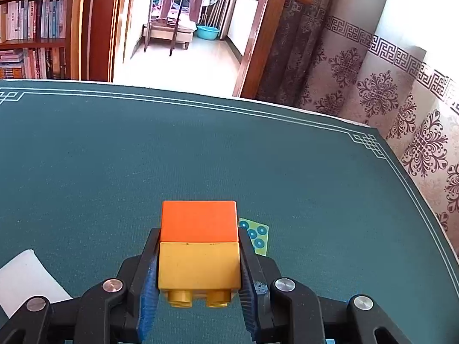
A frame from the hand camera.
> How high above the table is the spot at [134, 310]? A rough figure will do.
Around 0.11 meters
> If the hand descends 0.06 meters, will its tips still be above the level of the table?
Yes
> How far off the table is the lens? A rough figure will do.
Around 0.19 meters
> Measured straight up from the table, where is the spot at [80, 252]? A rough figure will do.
Around 0.00 meters
